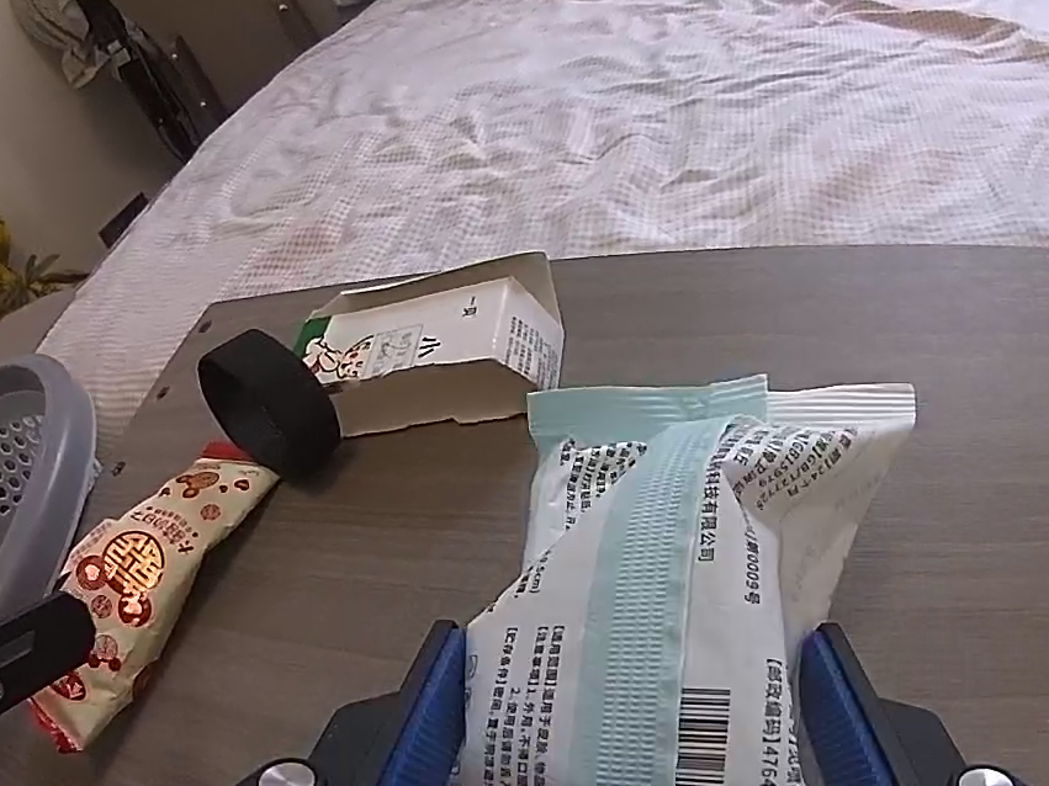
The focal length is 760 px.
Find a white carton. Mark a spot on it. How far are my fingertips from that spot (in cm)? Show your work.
Where the fingertips would meet: pixel (644, 657), depth ≈ 12.9 cm
White carton: pixel (461, 343), depth ≈ 21.9 cm
Forward = object depth − fingertip depth = 21.9 − 12.9 = 9.0 cm
Right of the fingertips ≈ -5.3 cm
Down from the fingertips ≈ -6.8 cm
Distance = √(forward² + right² + down²) = √(9.0² + (-5.3)² + (-6.8)²) = 12.5 cm
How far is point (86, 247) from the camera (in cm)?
133.1
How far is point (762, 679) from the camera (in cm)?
9.9
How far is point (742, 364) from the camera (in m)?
0.225
